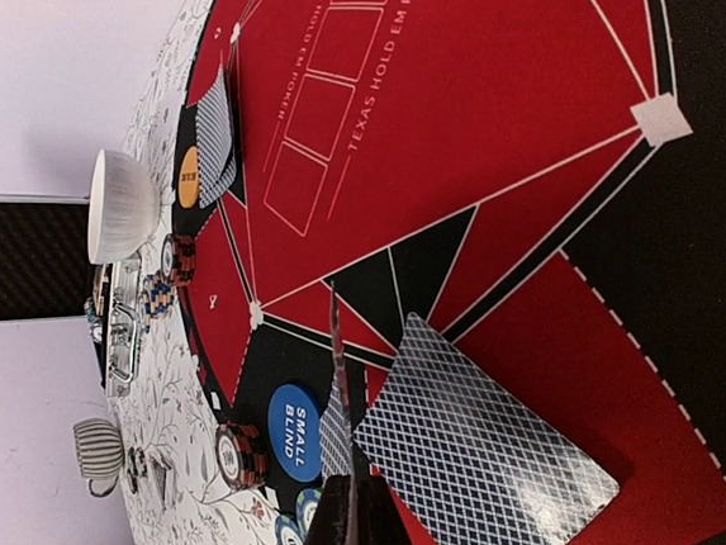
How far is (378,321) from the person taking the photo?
16.0cm

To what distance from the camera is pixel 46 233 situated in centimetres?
52.1

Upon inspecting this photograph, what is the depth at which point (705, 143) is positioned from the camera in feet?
0.257

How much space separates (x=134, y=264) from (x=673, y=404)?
0.498 m

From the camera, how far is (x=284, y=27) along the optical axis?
222 millimetres

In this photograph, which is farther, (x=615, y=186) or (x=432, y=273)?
(x=432, y=273)

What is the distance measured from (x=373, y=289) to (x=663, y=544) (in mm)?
130

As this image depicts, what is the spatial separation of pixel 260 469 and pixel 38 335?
2.460ft

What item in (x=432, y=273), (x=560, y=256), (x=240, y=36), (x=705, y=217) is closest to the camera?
(x=705, y=217)

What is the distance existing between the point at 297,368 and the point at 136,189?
26.9cm

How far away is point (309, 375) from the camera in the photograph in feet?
0.630

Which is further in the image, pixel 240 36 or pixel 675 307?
pixel 240 36

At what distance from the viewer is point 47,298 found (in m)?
0.561

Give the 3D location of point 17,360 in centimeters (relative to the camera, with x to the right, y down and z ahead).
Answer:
(-66.5, 17.1, 63.5)

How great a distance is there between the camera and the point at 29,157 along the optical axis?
54.9cm

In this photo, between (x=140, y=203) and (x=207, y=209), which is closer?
(x=207, y=209)

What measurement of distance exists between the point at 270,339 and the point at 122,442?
544 mm

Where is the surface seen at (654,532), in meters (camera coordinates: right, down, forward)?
(0.076, 0.068, 0.081)

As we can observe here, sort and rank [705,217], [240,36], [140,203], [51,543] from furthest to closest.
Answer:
[51,543] → [140,203] → [240,36] → [705,217]

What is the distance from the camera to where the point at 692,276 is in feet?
0.269

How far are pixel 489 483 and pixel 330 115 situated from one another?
160mm

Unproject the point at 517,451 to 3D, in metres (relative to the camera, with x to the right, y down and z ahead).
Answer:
(0.045, 0.051, 0.112)

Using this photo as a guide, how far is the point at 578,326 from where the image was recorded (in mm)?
104
